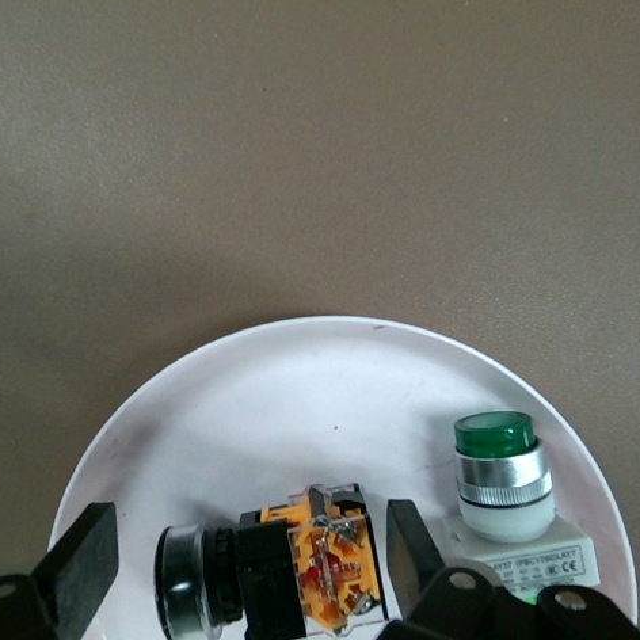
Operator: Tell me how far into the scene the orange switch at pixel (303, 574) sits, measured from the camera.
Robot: 149 millimeters
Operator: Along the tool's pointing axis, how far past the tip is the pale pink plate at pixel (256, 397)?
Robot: 18 millimeters
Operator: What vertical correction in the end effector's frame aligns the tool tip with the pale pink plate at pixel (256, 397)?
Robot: 34 millimeters up
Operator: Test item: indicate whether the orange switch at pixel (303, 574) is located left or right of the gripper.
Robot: right
